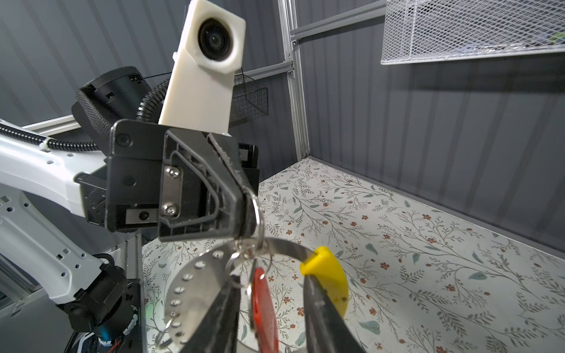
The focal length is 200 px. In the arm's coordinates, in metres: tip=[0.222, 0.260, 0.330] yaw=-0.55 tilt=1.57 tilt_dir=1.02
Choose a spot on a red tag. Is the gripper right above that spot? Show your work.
Red tag: at (267, 341)
Going straight down, the gripper lands at: (269, 285)
Offset right in the picture ≈ -0.004 m
Offset up in the picture ≈ -0.012 m
Picture right, in the arm's axes = (cos(yaw), sin(yaw)) = (cos(-0.55), sin(-0.55)) = (0.853, -0.523)
Picture up, in the arm's axes = (-sin(yaw), cos(yaw)) = (0.523, 0.853)
Move = offset right × picture right + offset up × picture up = -0.004 × (0.853, -0.523) + (-0.012) × (0.523, 0.853) = (-0.010, -0.008) m
Goal = tip + move = (0.222, 0.260) + (-0.010, -0.008) = (0.212, 0.252) m
Length of the move = √((-0.010)² + (-0.008)²) = 0.013 m
Lined up (within 0.02 m)? 0.013 < 0.02, so yes
